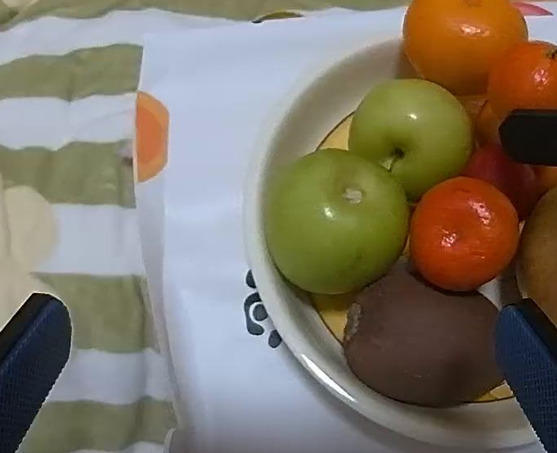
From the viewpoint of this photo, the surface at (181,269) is 221 mm away.
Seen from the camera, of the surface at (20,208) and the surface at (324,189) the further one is the surface at (20,208).
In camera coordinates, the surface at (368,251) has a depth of 173 mm.
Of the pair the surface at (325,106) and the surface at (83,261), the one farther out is the surface at (83,261).
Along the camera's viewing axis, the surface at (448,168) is 193 mm out.
